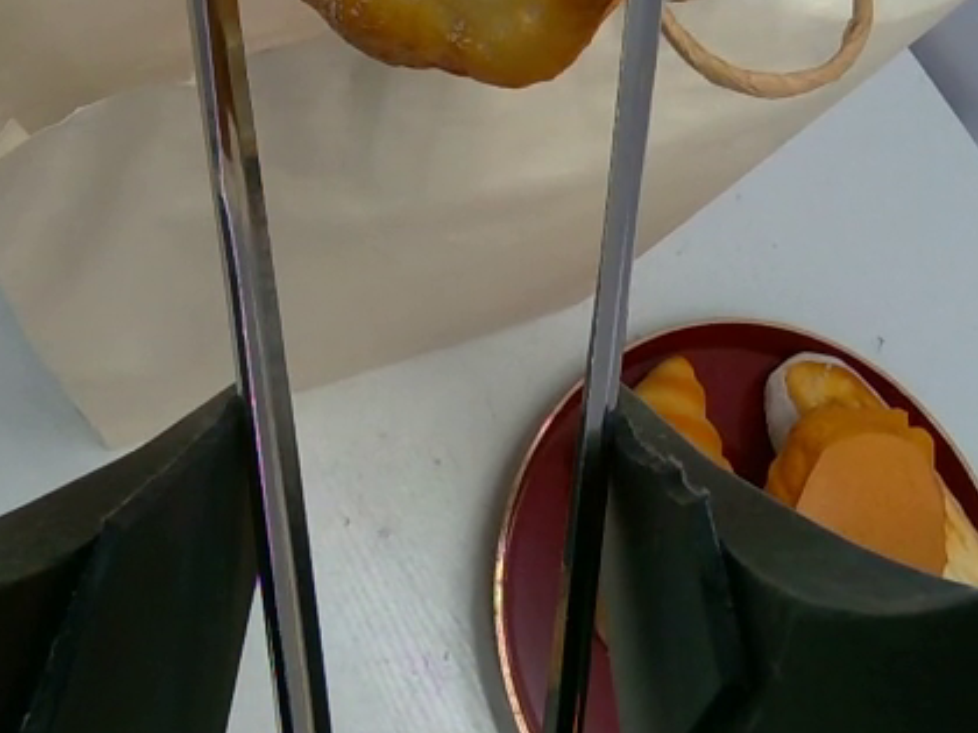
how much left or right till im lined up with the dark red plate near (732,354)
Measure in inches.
Right by 6.2 in.
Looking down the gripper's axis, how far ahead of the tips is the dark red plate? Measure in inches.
9.0 in.
